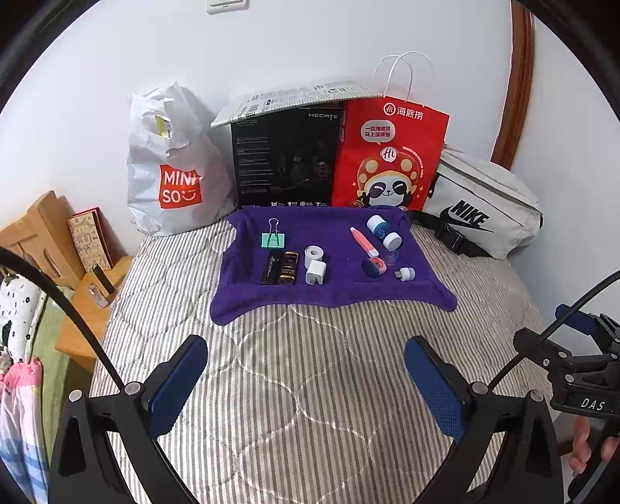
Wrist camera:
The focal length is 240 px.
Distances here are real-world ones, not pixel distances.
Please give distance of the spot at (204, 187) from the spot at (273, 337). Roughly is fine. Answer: about 29 cm
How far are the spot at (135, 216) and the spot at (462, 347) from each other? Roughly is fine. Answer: about 68 cm
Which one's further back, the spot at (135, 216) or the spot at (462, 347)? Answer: the spot at (135, 216)
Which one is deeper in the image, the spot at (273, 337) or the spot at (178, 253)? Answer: the spot at (178, 253)
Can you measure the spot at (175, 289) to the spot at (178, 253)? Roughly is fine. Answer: about 9 cm
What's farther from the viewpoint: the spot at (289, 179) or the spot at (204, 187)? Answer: the spot at (289, 179)
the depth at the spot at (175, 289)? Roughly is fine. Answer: about 36 cm
